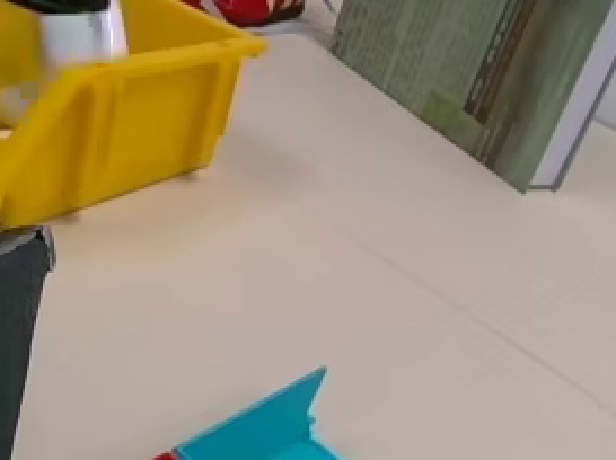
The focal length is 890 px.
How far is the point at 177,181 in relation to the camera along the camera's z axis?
19.51 inches

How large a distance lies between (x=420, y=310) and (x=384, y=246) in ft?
0.20

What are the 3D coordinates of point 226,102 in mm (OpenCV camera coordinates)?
(-45, -71, 485)

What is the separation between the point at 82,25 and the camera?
1.344ft

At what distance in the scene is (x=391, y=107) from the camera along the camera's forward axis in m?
0.73

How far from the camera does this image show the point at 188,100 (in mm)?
457

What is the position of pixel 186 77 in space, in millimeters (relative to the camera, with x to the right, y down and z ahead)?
(-61, -77, 443)

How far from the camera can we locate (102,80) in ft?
1.25

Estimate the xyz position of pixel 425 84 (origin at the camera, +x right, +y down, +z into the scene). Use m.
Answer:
(0.095, -0.120, 0.722)

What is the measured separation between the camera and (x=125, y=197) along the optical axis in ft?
1.51

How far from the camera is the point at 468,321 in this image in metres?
0.45

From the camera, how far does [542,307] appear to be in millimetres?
490

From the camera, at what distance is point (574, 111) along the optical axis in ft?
2.04
